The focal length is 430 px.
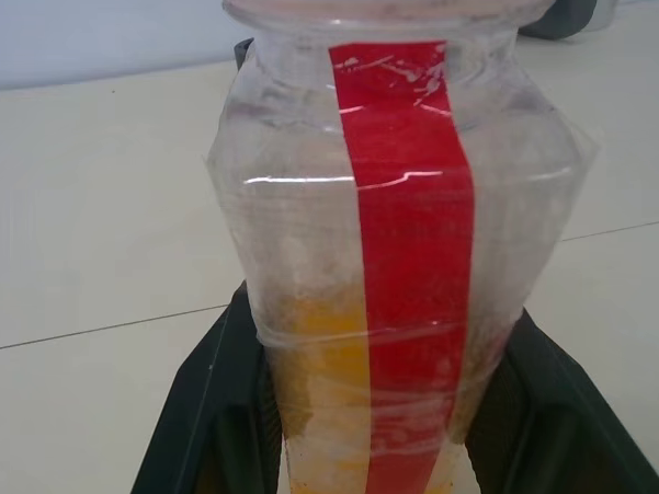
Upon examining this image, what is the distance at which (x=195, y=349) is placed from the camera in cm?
6.6

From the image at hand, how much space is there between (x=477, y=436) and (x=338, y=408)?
0.024 meters

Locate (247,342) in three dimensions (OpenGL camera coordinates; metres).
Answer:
(-0.012, -0.015, -0.066)

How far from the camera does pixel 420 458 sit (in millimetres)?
68

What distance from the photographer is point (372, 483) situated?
71 mm

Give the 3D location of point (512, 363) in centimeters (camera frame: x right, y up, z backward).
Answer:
(2.7, -1.7, -6.3)

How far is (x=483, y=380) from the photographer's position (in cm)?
6.4

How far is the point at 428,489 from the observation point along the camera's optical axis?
0.241ft

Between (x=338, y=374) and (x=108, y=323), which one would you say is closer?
(x=338, y=374)

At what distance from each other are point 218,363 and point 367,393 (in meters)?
0.022

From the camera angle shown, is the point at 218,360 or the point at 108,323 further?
the point at 108,323

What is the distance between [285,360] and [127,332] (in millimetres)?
164

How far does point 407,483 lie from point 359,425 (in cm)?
1.6

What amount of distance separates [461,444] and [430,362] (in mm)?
21

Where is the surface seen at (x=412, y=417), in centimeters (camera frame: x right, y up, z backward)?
(1.2, -2.5, -6.4)

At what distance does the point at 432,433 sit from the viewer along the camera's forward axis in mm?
66

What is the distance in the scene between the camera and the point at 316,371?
0.204 feet

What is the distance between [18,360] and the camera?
0.193 metres

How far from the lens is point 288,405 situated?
0.219ft
